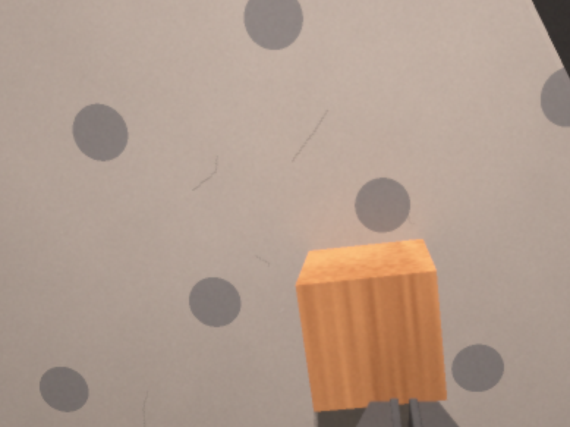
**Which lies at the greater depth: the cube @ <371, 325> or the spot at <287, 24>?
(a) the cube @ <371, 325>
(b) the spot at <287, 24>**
b

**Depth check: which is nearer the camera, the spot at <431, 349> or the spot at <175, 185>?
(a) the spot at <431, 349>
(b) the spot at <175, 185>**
a

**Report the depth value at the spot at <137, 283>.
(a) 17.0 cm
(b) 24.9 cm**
a

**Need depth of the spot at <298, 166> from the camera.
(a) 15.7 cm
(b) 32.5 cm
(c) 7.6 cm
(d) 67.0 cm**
a

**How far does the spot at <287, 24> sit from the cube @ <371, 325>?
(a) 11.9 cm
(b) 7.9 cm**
b

